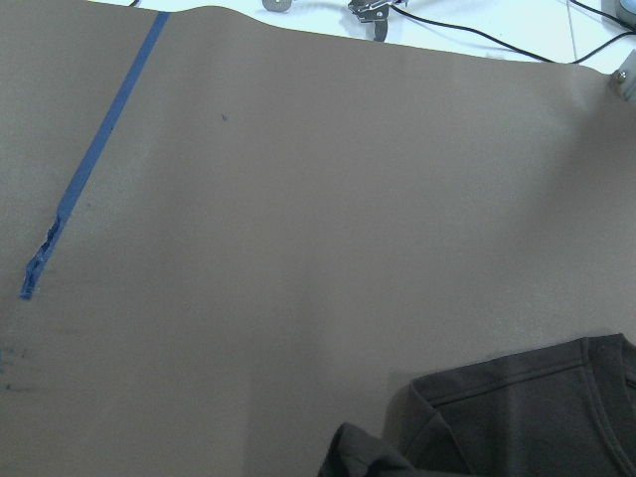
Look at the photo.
Q: Estimate depth: pixel (x=63, y=328). Use a full sentence.
A: From the lens, pixel (x=63, y=328) is about 25.6 centimeters away.
Q: From the camera, how far is pixel (x=634, y=33)? Use a full sentence.
A: Pixel (x=634, y=33) is at a depth of 55.5 centimeters.
Q: How far does the camera sit from pixel (x=482, y=397)? Use a full sentence.
A: Pixel (x=482, y=397) lies at roughly 24.4 centimeters from the camera.
Q: Depth reading at pixel (x=450, y=458)? Use a full sentence.
A: Along the camera's viewing axis, pixel (x=450, y=458) is 22.9 centimeters out.
